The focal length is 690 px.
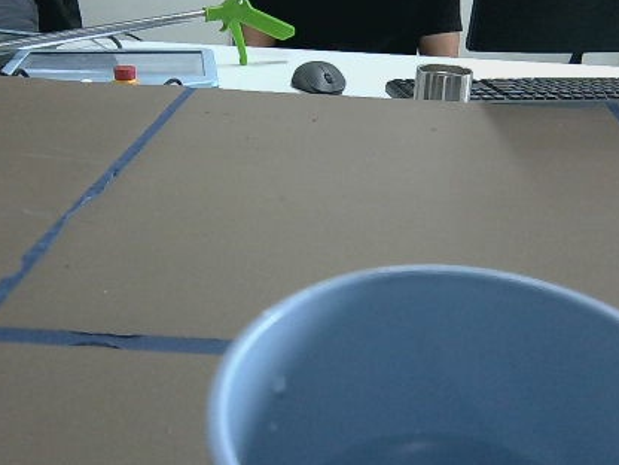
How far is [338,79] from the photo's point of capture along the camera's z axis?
3.356ft

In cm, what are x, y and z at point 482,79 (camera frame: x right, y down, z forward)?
(27.6, -24.3, 107.0)

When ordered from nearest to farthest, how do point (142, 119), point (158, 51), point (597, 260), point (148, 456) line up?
1. point (148, 456)
2. point (597, 260)
3. point (142, 119)
4. point (158, 51)

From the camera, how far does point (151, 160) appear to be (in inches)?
19.19

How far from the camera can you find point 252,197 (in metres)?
0.435

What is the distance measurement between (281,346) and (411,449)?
0.042 meters

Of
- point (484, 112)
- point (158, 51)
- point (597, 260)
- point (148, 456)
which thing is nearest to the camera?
point (148, 456)

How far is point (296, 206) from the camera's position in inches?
16.74

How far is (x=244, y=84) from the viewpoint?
1.067 meters

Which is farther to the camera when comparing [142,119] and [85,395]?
[142,119]

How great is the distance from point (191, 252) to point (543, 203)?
8.94 inches

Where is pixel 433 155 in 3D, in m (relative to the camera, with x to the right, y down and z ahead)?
(0.094, -0.058, 0.513)

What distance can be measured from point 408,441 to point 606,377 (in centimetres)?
4.4

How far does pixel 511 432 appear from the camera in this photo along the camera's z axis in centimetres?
14.6

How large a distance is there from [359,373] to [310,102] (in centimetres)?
51.1

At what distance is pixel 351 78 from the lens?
3.718ft

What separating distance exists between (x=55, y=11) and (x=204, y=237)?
1.470 m

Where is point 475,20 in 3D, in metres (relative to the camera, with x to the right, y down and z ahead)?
(0.170, -0.217, 0.683)

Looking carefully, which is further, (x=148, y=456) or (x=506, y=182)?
(x=506, y=182)

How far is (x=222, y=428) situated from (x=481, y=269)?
25.7 centimetres

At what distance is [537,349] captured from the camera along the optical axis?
136 millimetres

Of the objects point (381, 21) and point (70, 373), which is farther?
point (381, 21)

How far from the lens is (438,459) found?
15.1 cm
